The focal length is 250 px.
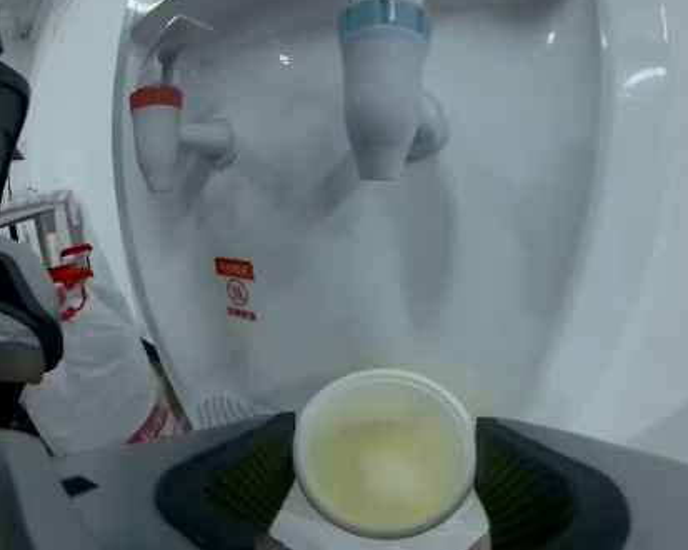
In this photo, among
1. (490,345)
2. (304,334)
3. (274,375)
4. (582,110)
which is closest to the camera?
(582,110)

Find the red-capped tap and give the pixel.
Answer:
(157,132)

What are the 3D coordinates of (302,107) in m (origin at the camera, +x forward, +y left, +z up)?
(0.106, 0.021, 0.076)

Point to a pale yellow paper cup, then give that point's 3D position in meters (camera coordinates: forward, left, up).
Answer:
[383,455], at (0.085, -0.014, -0.071)

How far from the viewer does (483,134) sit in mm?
75

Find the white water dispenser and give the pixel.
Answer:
(555, 139)

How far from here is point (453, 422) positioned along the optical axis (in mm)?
79

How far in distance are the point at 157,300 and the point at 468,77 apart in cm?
23.3

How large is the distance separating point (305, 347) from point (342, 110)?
0.416ft

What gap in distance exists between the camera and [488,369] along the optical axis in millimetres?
101

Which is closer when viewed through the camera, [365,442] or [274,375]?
[365,442]

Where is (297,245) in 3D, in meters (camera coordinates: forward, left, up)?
(0.130, 0.024, 0.015)

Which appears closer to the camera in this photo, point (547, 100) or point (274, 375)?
point (547, 100)

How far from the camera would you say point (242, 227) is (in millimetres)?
143

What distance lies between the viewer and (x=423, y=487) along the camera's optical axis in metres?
0.073

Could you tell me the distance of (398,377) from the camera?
9.2cm

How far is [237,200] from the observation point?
0.139 m

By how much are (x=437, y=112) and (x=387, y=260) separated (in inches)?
2.50

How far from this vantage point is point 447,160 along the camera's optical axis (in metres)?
0.086

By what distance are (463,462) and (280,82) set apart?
0.179m

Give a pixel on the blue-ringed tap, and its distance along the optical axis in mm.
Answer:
(383,75), 48 mm
